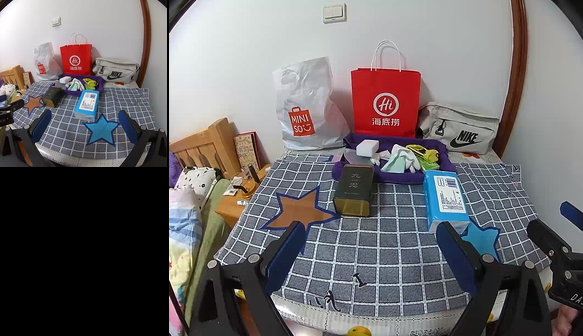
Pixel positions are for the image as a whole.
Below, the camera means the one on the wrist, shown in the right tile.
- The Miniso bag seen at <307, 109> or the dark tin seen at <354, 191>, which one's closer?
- the dark tin
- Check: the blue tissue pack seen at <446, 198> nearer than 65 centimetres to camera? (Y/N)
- Y
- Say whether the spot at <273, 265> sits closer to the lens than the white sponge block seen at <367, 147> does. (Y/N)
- Y
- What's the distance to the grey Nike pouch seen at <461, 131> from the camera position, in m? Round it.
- 0.57 metres
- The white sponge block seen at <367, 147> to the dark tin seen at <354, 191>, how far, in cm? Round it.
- 19 centimetres
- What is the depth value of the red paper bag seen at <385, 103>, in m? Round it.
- 0.54 metres
